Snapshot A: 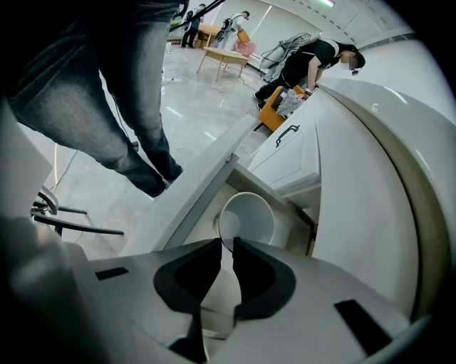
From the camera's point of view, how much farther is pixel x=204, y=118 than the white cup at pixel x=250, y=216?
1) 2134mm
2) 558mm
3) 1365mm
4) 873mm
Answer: 4
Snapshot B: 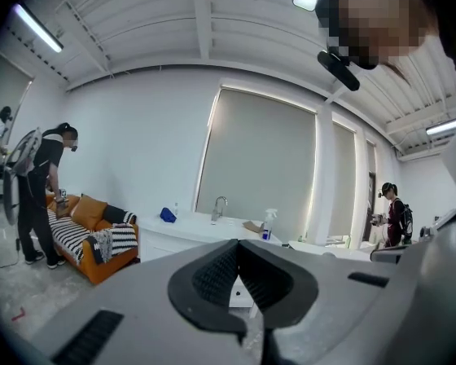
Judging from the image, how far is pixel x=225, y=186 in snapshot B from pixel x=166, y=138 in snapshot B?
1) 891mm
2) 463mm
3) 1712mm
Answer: 1
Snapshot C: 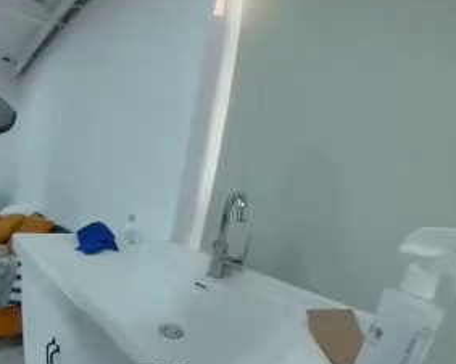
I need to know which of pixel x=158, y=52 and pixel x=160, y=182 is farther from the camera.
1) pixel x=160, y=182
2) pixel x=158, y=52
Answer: 2
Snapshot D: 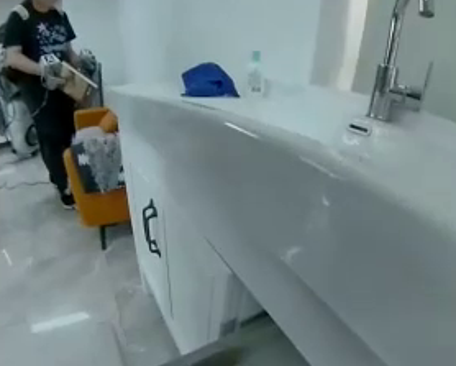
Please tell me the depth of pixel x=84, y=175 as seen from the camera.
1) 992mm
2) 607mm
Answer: 1
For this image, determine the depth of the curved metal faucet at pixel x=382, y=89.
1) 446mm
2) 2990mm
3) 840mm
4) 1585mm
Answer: 1
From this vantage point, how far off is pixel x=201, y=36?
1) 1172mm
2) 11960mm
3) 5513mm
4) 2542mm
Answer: 1
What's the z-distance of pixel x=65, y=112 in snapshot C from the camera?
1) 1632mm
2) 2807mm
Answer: 1
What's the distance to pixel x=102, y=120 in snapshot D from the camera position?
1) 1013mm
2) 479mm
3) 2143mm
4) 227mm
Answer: 3
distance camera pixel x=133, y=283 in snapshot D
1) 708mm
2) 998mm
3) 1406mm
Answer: 2
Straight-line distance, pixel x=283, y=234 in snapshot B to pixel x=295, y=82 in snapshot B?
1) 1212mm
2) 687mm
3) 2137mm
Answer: 3
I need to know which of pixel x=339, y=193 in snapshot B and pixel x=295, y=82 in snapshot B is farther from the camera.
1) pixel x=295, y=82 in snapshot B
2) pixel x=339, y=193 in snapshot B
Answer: 2
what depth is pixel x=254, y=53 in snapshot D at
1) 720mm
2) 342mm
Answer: 1
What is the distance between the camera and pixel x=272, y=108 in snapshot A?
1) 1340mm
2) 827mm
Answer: 2
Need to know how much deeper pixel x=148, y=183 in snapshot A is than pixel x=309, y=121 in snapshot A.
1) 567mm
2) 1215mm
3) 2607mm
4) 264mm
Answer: 4
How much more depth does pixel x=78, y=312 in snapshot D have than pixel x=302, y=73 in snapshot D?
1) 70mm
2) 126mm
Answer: 2
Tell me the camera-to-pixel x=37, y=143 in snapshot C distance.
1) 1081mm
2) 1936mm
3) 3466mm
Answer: 2
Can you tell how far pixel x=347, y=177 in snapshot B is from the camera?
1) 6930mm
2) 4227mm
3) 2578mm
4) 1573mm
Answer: 4
